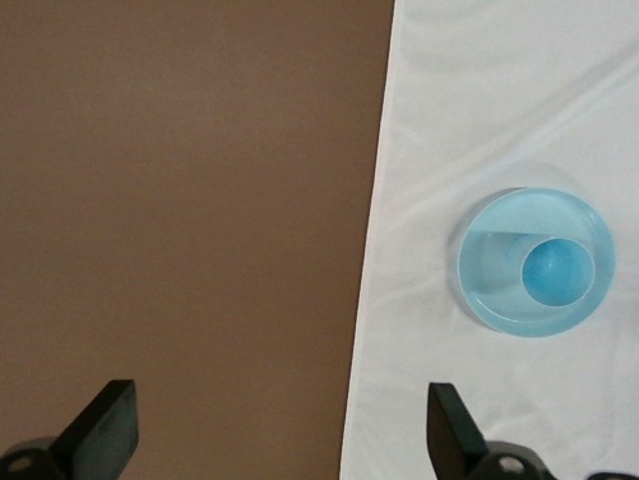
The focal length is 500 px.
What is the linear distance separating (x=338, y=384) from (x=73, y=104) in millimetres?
497

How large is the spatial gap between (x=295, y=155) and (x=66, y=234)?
321 mm

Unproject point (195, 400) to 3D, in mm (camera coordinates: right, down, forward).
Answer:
(-168, 217, 673)

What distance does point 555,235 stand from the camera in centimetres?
59.9

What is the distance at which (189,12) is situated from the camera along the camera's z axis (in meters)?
0.586

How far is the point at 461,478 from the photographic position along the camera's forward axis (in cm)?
11.8

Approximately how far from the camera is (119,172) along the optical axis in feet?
2.055

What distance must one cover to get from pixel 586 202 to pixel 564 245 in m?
0.092

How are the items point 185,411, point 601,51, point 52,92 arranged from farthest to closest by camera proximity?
point 185,411 → point 52,92 → point 601,51

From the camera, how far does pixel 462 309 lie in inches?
24.68

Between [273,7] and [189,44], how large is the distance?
0.112m

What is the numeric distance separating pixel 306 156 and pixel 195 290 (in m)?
0.227

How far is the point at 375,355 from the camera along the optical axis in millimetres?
646

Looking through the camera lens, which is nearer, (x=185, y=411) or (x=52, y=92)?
(x=52, y=92)

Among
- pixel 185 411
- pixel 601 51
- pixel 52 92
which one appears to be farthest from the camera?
pixel 185 411

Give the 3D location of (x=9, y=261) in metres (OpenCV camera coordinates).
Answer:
(-0.418, 0.028, 0.657)

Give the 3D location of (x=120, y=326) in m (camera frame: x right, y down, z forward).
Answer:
(-0.268, 0.115, 0.662)

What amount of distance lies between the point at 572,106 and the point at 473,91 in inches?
4.56

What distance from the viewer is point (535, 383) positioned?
637mm

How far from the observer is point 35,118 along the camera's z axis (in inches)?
24.45

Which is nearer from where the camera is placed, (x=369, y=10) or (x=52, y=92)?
(x=369, y=10)

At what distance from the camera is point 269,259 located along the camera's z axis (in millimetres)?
633
